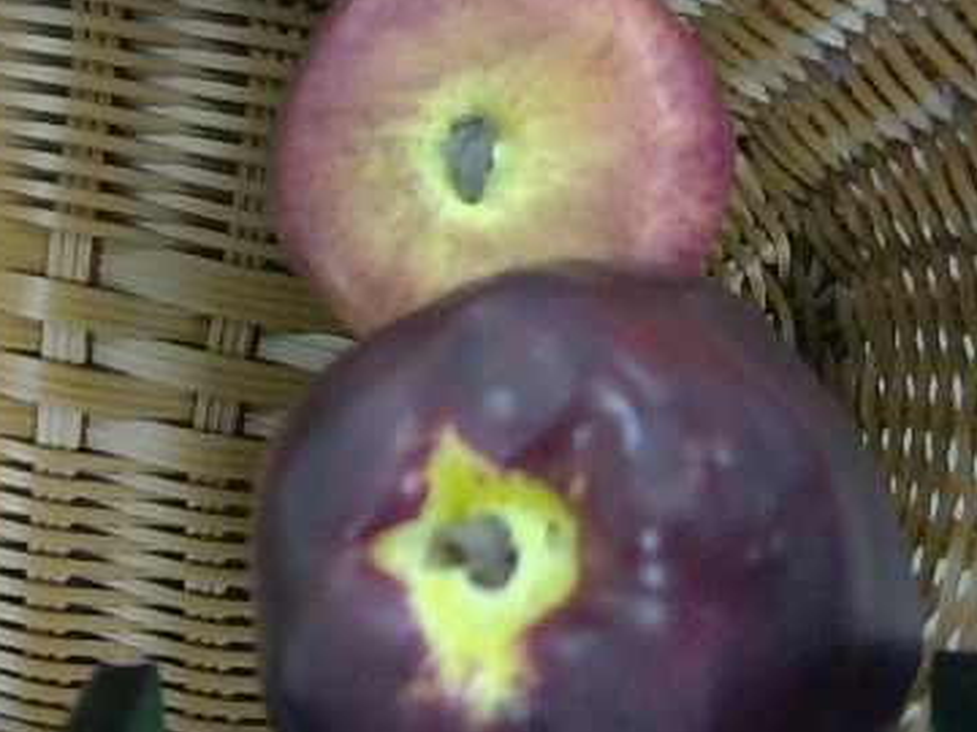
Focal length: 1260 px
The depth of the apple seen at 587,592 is 6 inches.
